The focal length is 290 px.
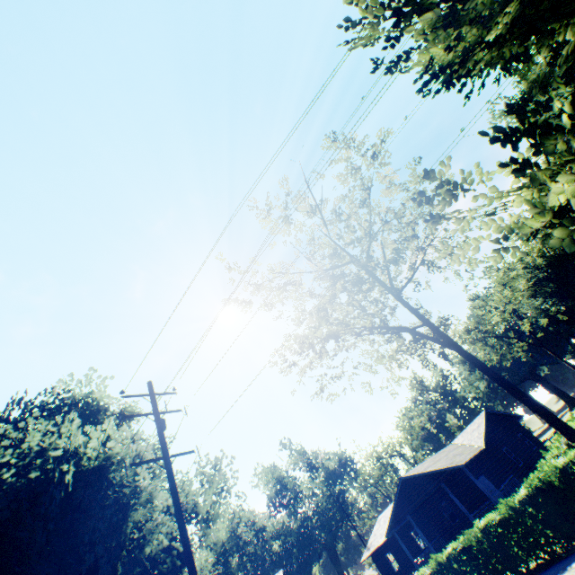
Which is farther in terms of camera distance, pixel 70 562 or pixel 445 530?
pixel 445 530

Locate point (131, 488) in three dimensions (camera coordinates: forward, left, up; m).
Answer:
(16.67, 9.04, -11.64)

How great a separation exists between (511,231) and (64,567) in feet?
76.7

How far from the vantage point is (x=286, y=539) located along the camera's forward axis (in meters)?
74.9

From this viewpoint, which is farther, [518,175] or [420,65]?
[420,65]

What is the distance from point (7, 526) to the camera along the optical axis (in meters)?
14.5

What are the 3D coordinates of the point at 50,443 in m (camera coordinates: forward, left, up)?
(17.78, 14.64, -9.64)

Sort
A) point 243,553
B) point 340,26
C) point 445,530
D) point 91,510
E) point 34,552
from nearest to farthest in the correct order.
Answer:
point 340,26, point 34,552, point 91,510, point 445,530, point 243,553

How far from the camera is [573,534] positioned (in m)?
11.4

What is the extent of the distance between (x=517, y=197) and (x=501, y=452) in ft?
108

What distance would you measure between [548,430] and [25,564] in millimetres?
99818

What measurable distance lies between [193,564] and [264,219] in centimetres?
1430

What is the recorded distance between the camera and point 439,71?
146cm

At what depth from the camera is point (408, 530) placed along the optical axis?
30016 millimetres

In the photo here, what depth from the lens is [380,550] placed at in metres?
32.3

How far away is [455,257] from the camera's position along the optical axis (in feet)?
8.52

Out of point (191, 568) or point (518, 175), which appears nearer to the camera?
point (518, 175)

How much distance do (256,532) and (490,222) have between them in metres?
103

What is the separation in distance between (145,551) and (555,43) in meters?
23.7

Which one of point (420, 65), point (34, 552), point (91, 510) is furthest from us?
point (91, 510)

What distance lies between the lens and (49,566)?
14.5m

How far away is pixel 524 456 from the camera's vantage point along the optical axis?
2644 cm

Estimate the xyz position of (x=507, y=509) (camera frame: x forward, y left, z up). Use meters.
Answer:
(13.05, -9.97, -10.09)
